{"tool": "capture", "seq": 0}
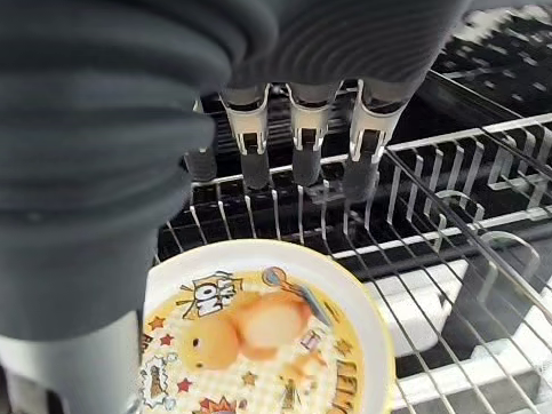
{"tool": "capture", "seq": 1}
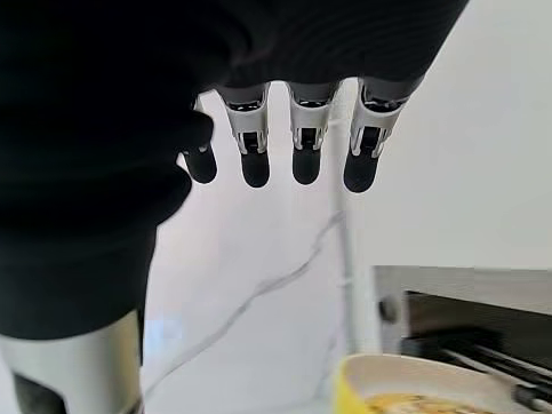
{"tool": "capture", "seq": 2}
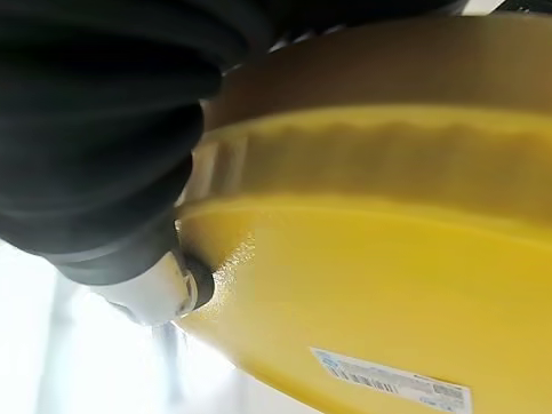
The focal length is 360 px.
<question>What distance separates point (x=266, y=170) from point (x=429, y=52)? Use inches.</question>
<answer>Roughly 1.4 inches in a straight line.</answer>
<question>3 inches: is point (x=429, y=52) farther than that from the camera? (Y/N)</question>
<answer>N</answer>
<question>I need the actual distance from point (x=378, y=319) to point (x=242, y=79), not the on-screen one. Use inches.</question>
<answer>Roughly 3.1 inches.</answer>
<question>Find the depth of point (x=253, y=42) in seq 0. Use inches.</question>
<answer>Roughly 2.6 inches.</answer>
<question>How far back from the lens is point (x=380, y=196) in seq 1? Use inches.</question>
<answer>It's roughly 18.8 inches from the lens.</answer>
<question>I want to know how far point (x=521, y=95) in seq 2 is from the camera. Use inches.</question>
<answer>2.3 inches or so.</answer>
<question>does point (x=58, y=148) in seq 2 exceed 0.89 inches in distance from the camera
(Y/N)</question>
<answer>Y</answer>
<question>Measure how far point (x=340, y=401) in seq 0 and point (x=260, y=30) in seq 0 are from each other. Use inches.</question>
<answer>~8.0 inches</answer>
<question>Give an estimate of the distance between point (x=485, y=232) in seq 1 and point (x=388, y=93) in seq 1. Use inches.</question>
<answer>That's roughly 9.1 inches.</answer>
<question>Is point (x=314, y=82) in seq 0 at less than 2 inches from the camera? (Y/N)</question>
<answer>N</answer>
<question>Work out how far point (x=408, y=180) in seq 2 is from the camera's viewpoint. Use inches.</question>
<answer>About 2.3 inches from the camera.</answer>
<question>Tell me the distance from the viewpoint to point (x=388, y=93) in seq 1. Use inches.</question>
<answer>4.1 inches or so.</answer>
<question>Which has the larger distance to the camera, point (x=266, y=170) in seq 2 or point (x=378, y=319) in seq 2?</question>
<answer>Point (x=378, y=319) in seq 2 lies farther out.</answer>
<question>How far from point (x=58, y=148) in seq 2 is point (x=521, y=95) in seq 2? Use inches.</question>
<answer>That's roughly 2.8 inches.</answer>
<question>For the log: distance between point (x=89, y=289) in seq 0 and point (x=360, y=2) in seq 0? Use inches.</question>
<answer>Straight line: 2.7 inches.</answer>
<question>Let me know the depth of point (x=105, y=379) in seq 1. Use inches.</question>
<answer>Its depth is about 2.6 inches.</answer>
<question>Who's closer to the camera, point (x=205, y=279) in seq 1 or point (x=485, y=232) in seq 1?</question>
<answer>Should be point (x=485, y=232) in seq 1.</answer>
